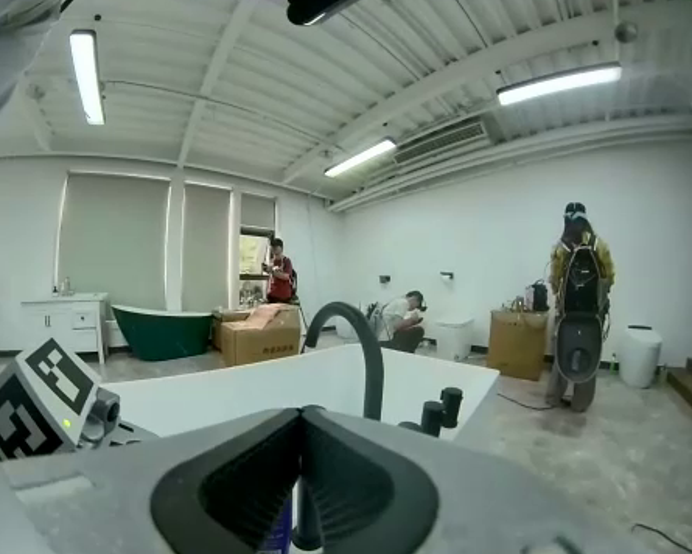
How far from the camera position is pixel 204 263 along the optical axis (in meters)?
3.226

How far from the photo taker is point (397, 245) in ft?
13.219

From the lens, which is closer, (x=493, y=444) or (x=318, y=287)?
(x=493, y=444)

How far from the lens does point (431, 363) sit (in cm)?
95.5

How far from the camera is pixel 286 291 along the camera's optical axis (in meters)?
3.222

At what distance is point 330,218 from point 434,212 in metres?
2.120

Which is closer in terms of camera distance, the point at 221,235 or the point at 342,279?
the point at 221,235

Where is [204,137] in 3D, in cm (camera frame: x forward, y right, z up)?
(250.8, -176.5, 187.9)

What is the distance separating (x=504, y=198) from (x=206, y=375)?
363.8cm

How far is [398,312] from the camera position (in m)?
2.472

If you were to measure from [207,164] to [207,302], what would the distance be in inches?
83.59

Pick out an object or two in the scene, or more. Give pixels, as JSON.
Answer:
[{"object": "bottle", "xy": [272, 540]}]

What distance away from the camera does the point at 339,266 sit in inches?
196.08

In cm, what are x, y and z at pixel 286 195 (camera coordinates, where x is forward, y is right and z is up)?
(419.7, -106.6, 154.2)

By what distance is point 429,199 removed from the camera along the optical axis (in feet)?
11.832

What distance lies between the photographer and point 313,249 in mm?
4545

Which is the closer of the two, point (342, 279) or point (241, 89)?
point (241, 89)

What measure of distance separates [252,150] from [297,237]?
1.760m
